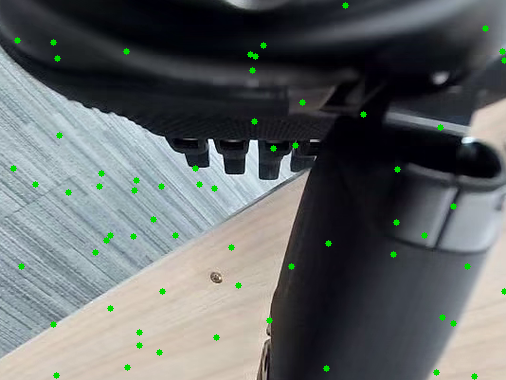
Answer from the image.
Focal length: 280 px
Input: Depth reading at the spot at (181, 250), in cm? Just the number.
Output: 22.4
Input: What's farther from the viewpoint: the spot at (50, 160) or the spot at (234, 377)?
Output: spot at (50, 160)
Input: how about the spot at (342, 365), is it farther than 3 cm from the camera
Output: yes
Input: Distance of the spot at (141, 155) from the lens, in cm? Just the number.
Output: 109.6
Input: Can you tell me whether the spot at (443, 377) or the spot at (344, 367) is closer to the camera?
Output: spot at (344, 367)
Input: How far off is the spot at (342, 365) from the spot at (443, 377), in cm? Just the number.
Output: 19.1
